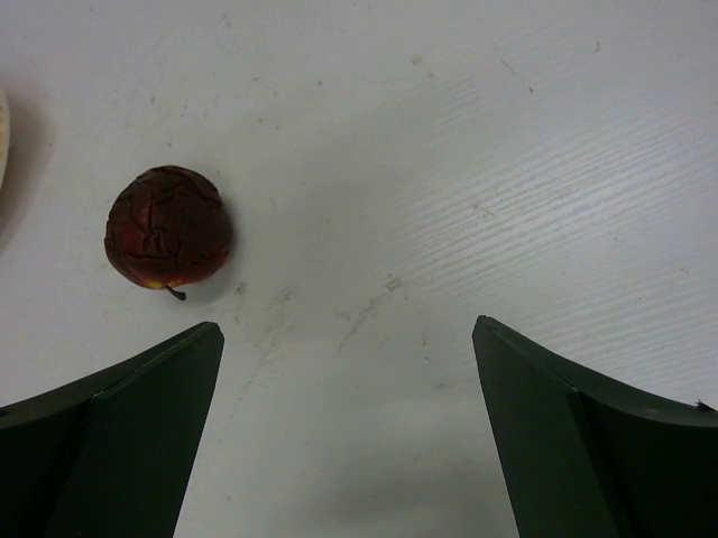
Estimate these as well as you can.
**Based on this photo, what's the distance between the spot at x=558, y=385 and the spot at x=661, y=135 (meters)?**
~0.184 m

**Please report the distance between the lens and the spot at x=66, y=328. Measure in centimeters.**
~31.6 cm

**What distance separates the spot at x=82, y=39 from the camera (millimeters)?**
~344 mm

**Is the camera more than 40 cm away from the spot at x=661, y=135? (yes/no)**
no

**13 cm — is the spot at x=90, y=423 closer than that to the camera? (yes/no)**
yes

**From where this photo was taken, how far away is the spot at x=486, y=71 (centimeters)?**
~23.9 cm

